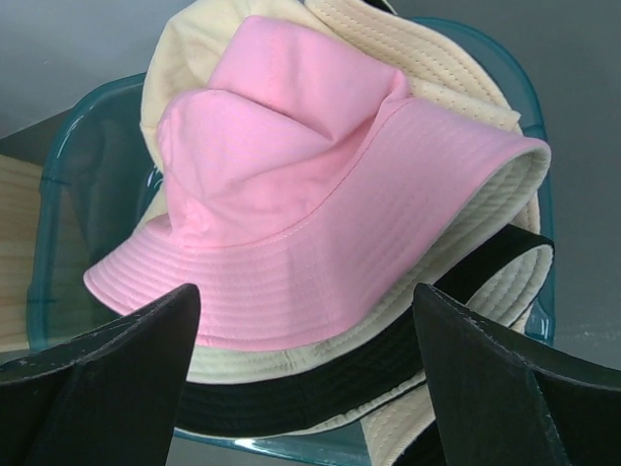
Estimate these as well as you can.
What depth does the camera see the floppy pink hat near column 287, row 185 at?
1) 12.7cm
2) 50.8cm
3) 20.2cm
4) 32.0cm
3

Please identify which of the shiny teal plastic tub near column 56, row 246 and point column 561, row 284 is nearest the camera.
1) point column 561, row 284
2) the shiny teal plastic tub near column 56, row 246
1

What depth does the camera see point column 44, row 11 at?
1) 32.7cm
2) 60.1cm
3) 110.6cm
1

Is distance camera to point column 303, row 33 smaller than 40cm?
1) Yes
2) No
1

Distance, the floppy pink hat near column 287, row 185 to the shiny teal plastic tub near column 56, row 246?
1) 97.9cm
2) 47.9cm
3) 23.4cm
3

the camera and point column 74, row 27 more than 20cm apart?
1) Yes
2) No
1

